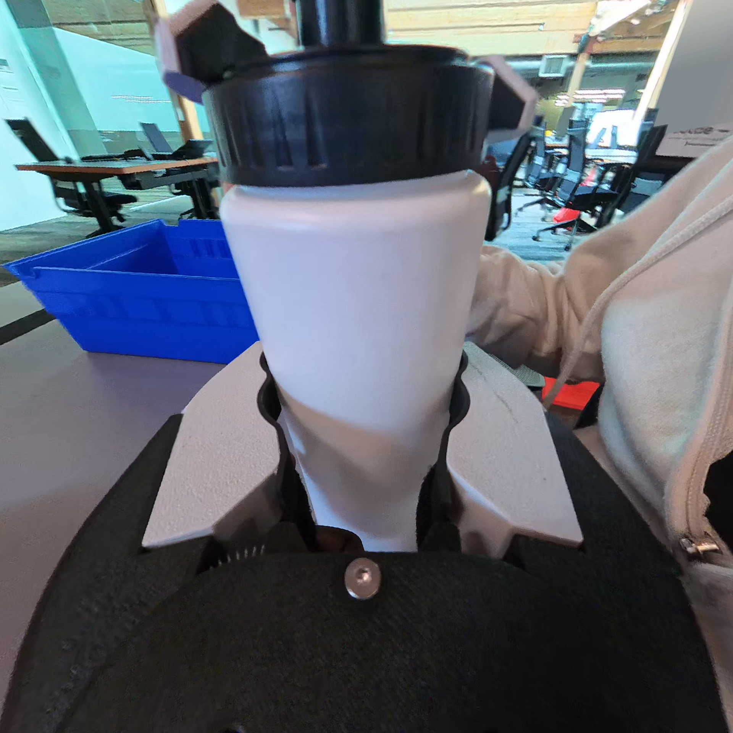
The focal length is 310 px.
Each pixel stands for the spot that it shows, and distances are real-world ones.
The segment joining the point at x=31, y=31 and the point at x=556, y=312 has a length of 636.8 centimetres.
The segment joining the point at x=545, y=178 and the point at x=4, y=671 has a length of 473.8 centimetres.
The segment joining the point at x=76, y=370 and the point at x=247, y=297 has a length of 36.4 centimetres.
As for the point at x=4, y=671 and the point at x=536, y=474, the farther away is the point at x=4, y=671.
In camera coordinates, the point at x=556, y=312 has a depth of 27.0 centimetres.
